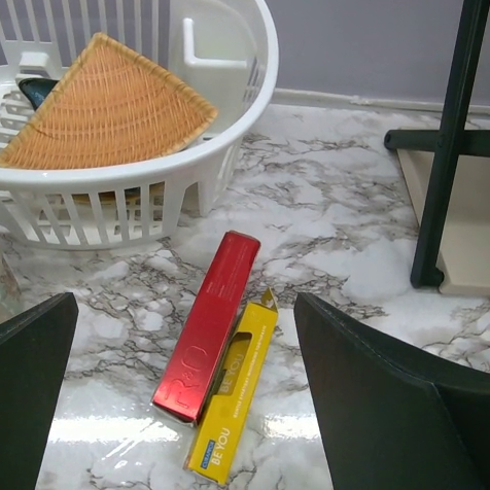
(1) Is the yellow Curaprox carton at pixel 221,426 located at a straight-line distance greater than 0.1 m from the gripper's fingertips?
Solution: yes
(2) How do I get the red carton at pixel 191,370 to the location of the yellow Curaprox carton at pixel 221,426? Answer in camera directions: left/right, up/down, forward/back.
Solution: right by 0.03 m, then down by 0.04 m, then back by 0.01 m
